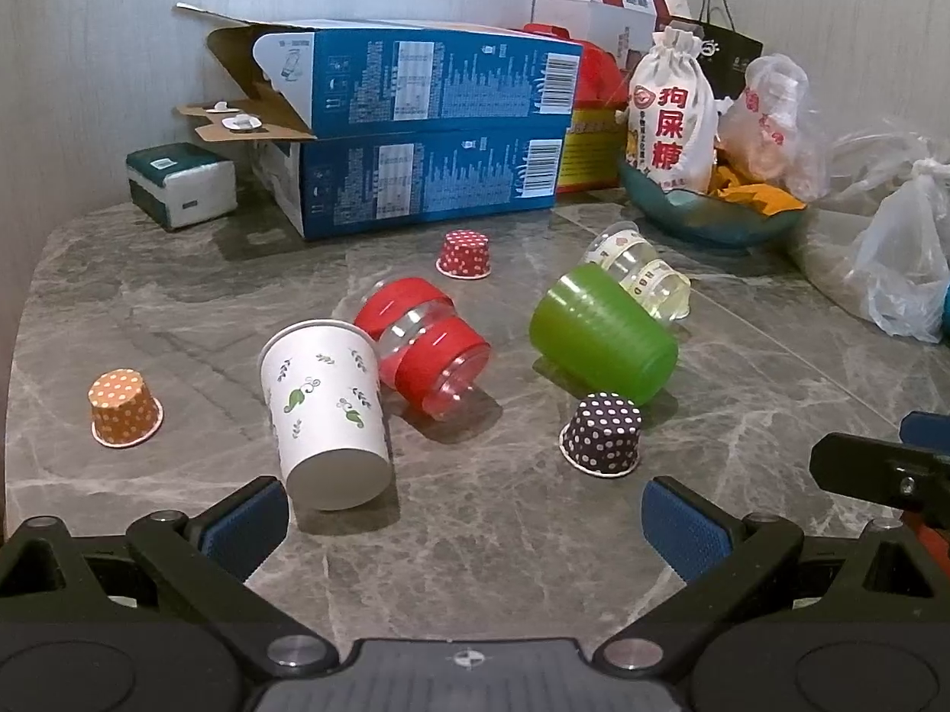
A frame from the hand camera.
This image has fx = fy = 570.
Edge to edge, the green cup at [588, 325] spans six centimetres.
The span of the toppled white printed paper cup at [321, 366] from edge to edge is five centimetres.
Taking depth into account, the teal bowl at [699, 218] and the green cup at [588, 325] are thirty-one centimetres apart.
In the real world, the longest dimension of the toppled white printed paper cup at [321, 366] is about ten centimetres.
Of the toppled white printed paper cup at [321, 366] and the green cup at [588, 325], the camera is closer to the toppled white printed paper cup.
